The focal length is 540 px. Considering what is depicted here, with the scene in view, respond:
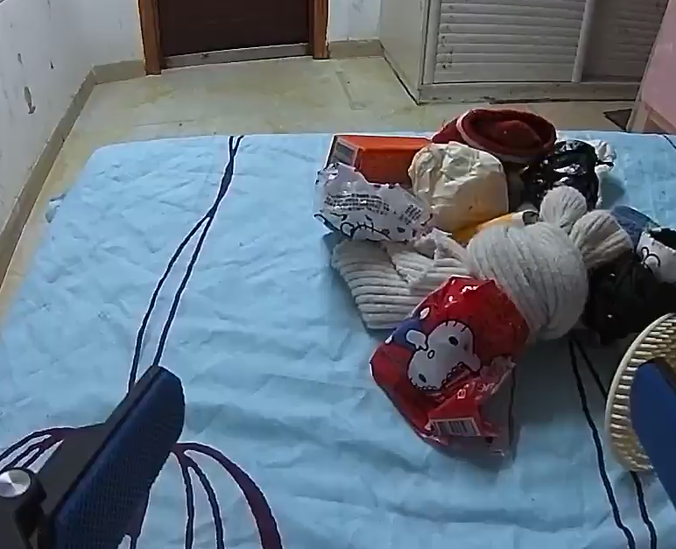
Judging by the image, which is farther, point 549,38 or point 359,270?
point 549,38

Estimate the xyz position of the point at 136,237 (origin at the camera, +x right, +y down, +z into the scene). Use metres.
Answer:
(-0.122, -0.020, 0.308)

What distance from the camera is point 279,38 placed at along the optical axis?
2447 mm

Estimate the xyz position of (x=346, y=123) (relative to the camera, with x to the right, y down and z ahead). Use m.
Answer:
(0.026, -0.573, 1.986)

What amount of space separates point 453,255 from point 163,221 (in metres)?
0.18

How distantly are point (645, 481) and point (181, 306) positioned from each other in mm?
233

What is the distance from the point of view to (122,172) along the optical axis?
35.8 centimetres

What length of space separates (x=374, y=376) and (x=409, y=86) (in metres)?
2.13

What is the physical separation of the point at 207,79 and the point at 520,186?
2.31m

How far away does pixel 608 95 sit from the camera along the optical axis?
7.188ft

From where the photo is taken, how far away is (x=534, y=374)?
0.24 m

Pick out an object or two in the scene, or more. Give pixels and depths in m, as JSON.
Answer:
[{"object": "orange box", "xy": [378, 158], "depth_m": 0.289}, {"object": "crumpled cream ball", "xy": [461, 184], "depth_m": 0.269}, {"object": "white printed wrapper", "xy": [369, 210], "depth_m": 0.261}, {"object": "red cartoon snack wrapper", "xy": [453, 368], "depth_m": 0.208}]

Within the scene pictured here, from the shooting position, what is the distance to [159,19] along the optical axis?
2265 mm

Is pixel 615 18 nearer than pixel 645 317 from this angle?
No

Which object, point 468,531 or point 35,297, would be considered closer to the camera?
point 468,531

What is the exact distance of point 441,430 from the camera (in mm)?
207

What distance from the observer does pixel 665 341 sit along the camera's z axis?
0.635ft

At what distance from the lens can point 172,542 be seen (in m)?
0.18
